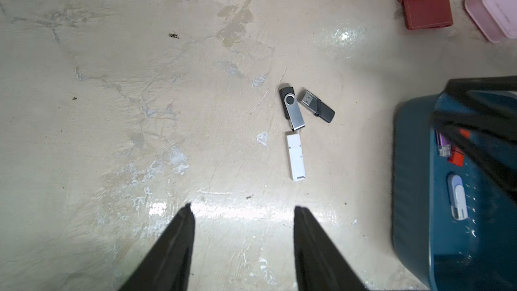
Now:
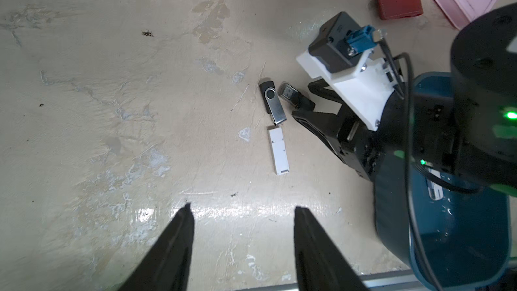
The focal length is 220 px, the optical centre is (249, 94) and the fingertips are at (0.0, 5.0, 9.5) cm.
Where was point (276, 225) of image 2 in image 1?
[290, 231]
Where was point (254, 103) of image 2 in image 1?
[273, 108]
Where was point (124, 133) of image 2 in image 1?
[148, 129]
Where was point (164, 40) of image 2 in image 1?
[189, 42]
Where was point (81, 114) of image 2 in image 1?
[110, 109]
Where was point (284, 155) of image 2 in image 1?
[301, 162]
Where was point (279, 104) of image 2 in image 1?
[298, 110]
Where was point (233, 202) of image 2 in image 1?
[248, 204]
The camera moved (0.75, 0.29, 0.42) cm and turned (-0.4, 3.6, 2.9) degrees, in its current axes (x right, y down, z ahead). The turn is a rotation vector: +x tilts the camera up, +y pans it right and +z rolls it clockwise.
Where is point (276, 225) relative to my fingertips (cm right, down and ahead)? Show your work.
Match in image 1: (290, 231)
Lens distortion: small
Corrected for the turn = (290, 231) rotated by (0.4, -3.6, -2.9) degrees = (282, 226)
Shift in x = 282 - 276 = 6 px, too small to triangulate
Depth ~ 28.2 cm
Right of the camera ~ 3.5 cm
Down from the camera ~ 15.7 cm
From the fingertips = (right, down, depth) - fingertips = (3.5, 15.7, 28.2) - (0.0, 5.0, 9.5) = (3.5, 10.7, 18.7) cm
If I closed now, would that point be between the fingertips? no
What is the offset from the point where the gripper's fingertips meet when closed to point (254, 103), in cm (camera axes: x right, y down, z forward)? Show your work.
Match in image 1: (273, 108)
Lens distortion: small
Corrected for the turn = (273, 108) rotated by (0.4, -3.6, -2.9) degrees = (260, 106)
Shift in x = 260 - 254 = 6 px, too small to triangulate
Depth ~ 29.0 cm
Right of the camera ~ 0.6 cm
Down from the camera ~ 1.0 cm
From the fingertips = (right, down, depth) - fingertips = (0.6, 1.0, 29.0) - (0.0, 5.0, 9.5) = (0.6, -4.0, 19.5) cm
If I closed now, would that point be between the fingertips? no
